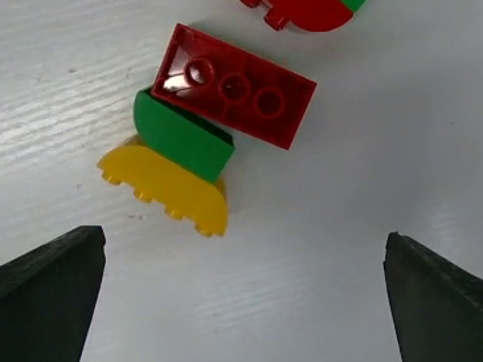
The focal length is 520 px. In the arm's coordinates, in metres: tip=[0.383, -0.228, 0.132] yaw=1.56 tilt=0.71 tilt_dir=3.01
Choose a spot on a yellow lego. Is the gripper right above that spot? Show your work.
Yellow lego: at (158, 179)
Going straight down, the gripper lands at: (228, 177)
Error right in the image ≈ -0.032 m
Error up in the image ≈ 0.005 m
Image right, in the arm's axes = (cos(yaw), sin(yaw)) = (cos(1.56), sin(1.56)) = (0.011, 1.000)
Image up, in the arm's axes = (-sin(yaw), cos(yaw)) = (-1.000, 0.011)
Move = error right × image right + error up × image up = -0.032 × (0.011, 1.000) + 0.005 × (-1.000, 0.011) = (-0.005, -0.032) m
Goal = tip + move = (0.383, -0.228) + (-0.005, -0.032) = (0.378, -0.260) m
Length of the move = √((-0.005)² + (-0.032)²) = 0.032 m
Lined up (within 0.02 m)? 0.032 ≥ 0.02, so no
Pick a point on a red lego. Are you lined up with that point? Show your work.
Red lego: at (213, 80)
Going straight down, the gripper lands at: (228, 177)
Error right in the image ≈ -0.007 m
Error up in the image ≈ 0.047 m
Image right, in the arm's axes = (cos(yaw), sin(yaw)) = (cos(1.56), sin(1.56)) = (0.011, 1.000)
Image up, in the arm's axes = (-sin(yaw), cos(yaw)) = (-1.000, 0.011)
Move = error right × image right + error up × image up = -0.007 × (0.011, 1.000) + 0.047 × (-1.000, 0.011) = (-0.047, -0.006) m
Goal = tip + move = (0.383, -0.228) + (-0.047, -0.006) = (0.336, -0.234) m
Length of the move = √((-0.047)² + (-0.006)²) = 0.047 m
Lined up (within 0.02 m)? 0.047 ≥ 0.02, so no
